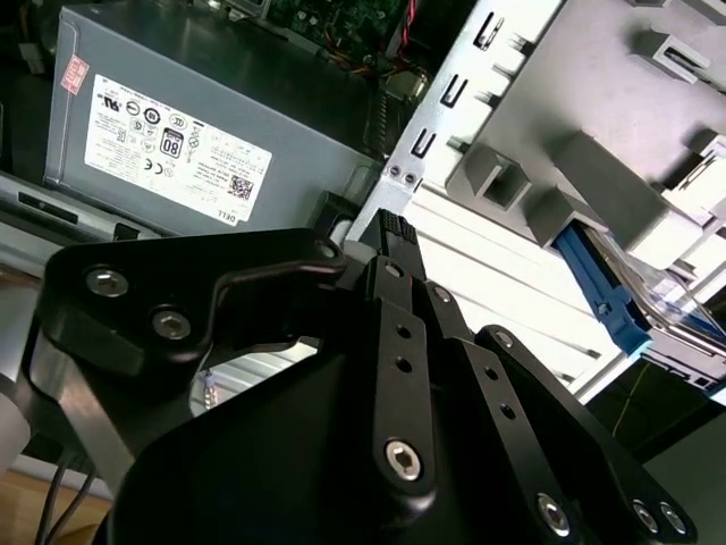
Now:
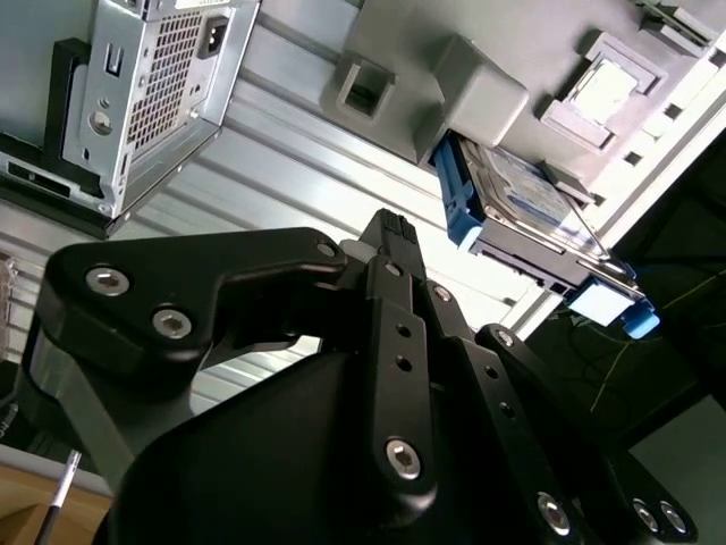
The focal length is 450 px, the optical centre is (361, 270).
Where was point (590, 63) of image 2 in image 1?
[702, 158]
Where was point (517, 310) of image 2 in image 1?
[600, 363]
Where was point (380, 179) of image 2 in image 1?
[495, 252]
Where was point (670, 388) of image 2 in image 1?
[693, 403]
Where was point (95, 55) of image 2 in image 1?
[362, 215]
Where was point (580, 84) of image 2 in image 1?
[691, 176]
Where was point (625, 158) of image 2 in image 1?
[718, 233]
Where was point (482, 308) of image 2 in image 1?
[569, 360]
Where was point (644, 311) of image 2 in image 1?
out of view
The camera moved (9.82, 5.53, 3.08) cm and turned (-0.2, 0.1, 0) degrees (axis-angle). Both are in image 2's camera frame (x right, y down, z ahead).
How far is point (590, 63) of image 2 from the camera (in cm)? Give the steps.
Match in image 1: (702, 158)
Lens distortion: small
With the camera's turn undone = (702, 158) rotated by (0.2, -0.1, 0) degrees = (701, 156)
Disparity in x = 701 − 590 = 111 px
Pixels from centre = 701 − 361 = 340 px
Depth = (focal length × move right − pixels from centre × move ahead) ÷ disparity = (450 × 9.82 − 340 × 3.08) ÷ 111 = (4419 − 1047.2) ÷ 111 = 3371.8 ÷ 111 = 30.4 cm
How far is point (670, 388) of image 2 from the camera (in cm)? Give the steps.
Match in image 1: (693, 403)
Lens distortion: small
With the camera's turn undone = (693, 403) rotated by (0.2, -0.1, 0) degrees = (691, 401)
Disparity in x = 691 − 670 = 21 px
Pixels from centre = 691 − 361 = 330 px
Depth = (focal length × move right − pixels from centre × move ahead) ÷ disparity = (450 × 9.82 − 330 × 3.08) ÷ 21 = (4419 − 1016.4) ÷ 21 = 3402.6 ÷ 21 = 162.0 cm
